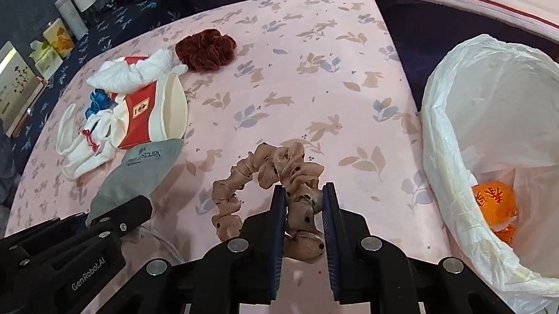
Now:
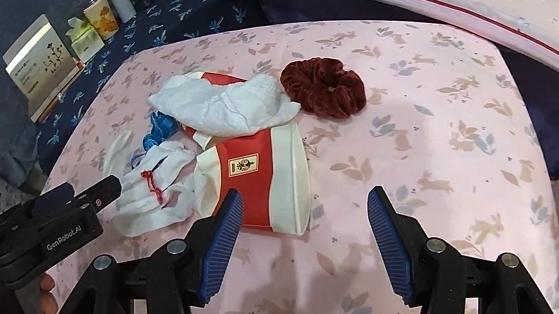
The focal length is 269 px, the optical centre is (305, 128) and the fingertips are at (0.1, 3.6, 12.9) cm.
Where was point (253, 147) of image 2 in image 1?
[146, 94]
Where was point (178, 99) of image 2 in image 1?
[105, 75]
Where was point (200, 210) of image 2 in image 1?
[114, 144]
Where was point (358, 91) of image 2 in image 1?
[226, 47]
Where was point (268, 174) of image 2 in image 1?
[151, 108]
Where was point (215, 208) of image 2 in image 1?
[123, 140]
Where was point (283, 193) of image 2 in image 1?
[156, 117]
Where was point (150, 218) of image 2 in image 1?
[87, 164]
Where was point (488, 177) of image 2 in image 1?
[329, 88]
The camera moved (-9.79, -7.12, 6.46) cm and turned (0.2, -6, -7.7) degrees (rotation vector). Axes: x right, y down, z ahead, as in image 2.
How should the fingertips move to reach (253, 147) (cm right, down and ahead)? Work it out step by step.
Same point in image 1: (146, 94)
Lens distortion: too large to triangulate
Depth ≈ 20.4 cm
Right of the camera = (x - centre x) * depth / focal length = (253 - 305) * 20.4 / 269 = -3.9 cm
Down from the camera = (y - centre y) * depth / focal length = (147 - 128) * 20.4 / 269 = 1.4 cm
Offset = (right, down, depth) - fingertips = (-3.9, 1.4, 20.4) - (0.1, 3.6, 12.9) = (-4.0, -2.2, 7.5) cm
If I closed now, would that point be between the fingertips? no
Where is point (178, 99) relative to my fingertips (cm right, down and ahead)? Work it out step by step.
Same point in image 1: (105, 75)
Lens distortion: too large to triangulate
Depth ≈ 22.9 cm
Right of the camera ≈ -11.8 cm
Down from the camera ≈ -2.6 cm
Offset = (right, down, depth) - fingertips = (-11.8, -2.6, 22.9) - (0.1, 3.6, 12.9) = (-11.9, -6.2, 10.0) cm
If I closed now, would that point be between the fingertips? no
